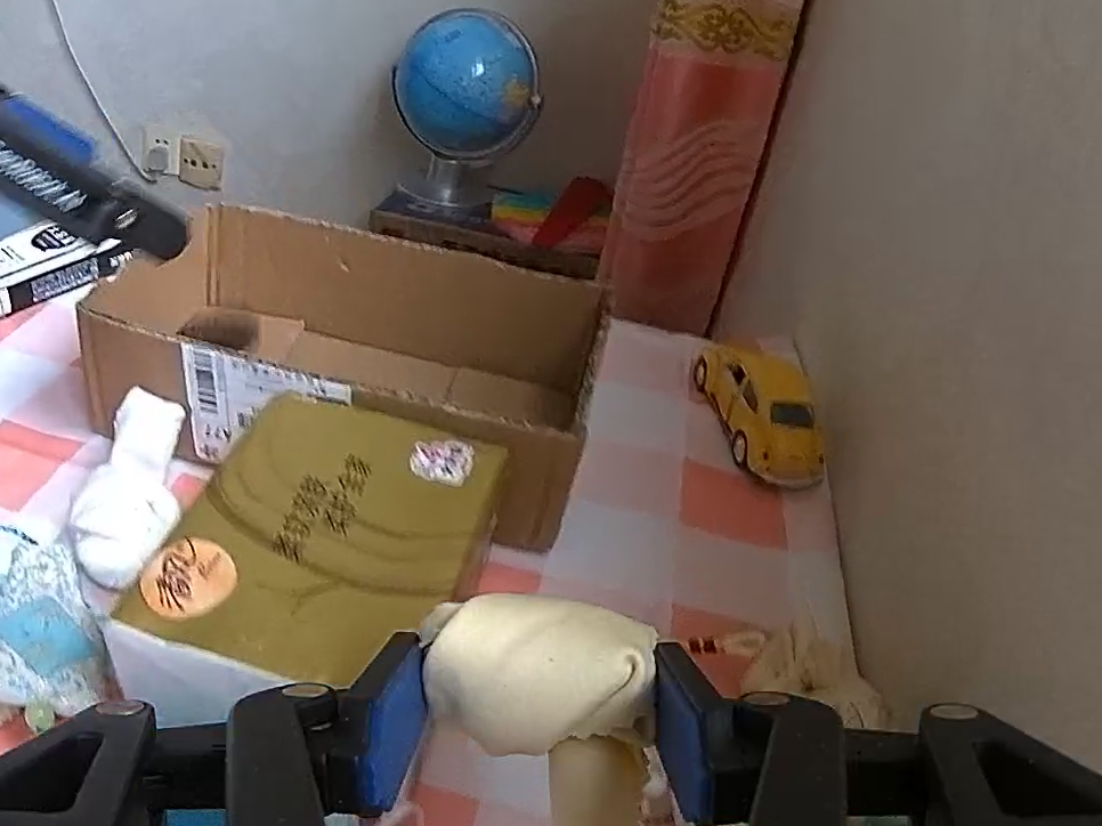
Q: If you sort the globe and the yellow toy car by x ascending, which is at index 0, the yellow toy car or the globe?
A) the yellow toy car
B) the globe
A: B) the globe
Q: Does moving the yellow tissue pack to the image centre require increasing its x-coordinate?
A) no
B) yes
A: B) yes
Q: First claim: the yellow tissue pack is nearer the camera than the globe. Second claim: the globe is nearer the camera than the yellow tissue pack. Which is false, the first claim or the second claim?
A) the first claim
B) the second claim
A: B) the second claim
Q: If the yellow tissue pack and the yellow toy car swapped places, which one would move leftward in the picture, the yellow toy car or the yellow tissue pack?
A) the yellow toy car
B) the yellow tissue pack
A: A) the yellow toy car
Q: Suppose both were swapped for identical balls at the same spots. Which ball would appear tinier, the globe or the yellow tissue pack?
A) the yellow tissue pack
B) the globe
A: B) the globe
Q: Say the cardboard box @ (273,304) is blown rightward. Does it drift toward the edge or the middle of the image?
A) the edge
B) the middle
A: B) the middle
